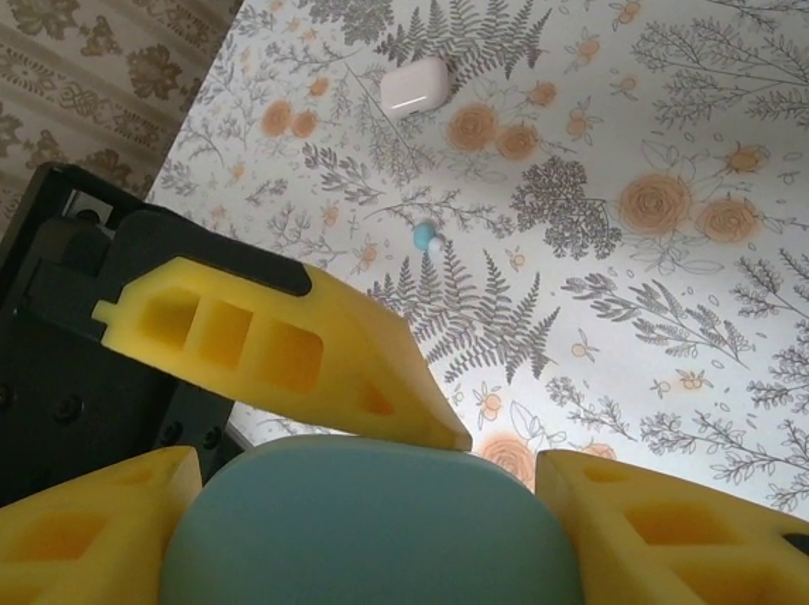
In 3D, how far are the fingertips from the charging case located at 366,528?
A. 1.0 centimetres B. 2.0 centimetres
B

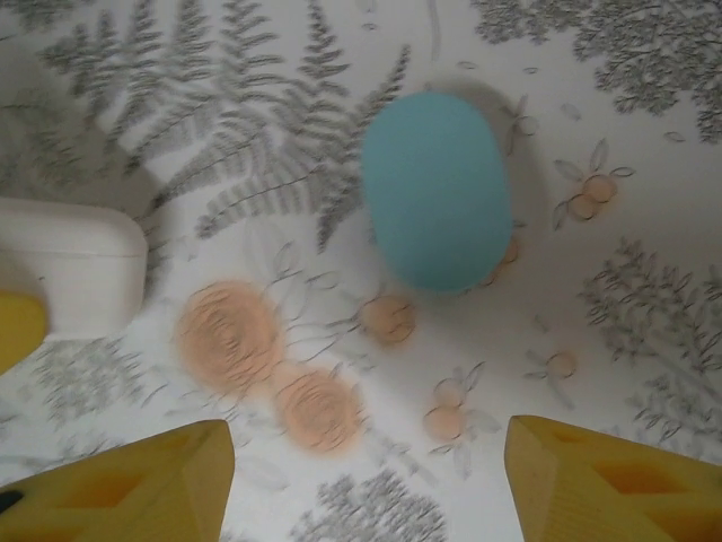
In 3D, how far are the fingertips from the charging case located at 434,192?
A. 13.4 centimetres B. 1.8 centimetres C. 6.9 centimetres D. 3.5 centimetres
C

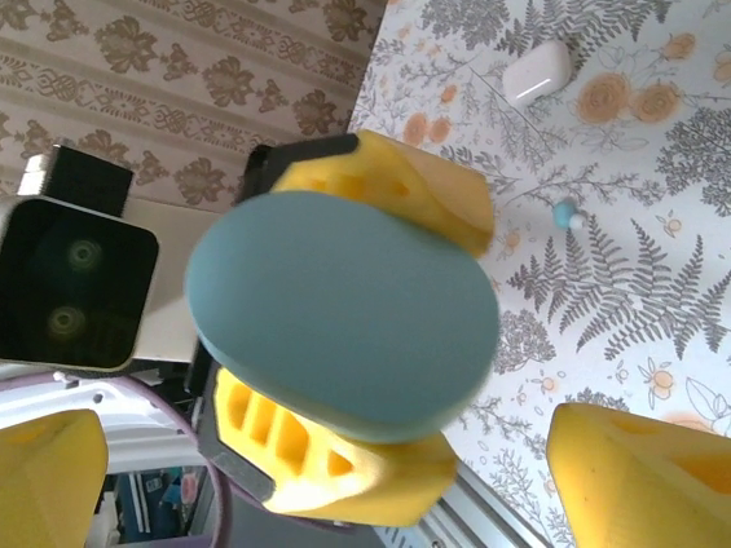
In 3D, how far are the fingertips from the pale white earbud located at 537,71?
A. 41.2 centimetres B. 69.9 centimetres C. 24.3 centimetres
A

